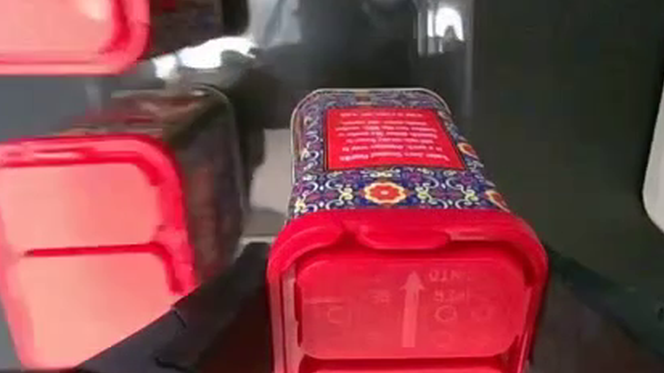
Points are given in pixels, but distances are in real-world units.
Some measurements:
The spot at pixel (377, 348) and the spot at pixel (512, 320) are 23 millimetres apart.
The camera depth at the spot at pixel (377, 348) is 88 millimetres.
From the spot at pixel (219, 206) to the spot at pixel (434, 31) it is 100 millimetres.
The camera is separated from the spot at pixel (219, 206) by 160 millimetres.
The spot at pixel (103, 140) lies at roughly 115 millimetres from the camera.
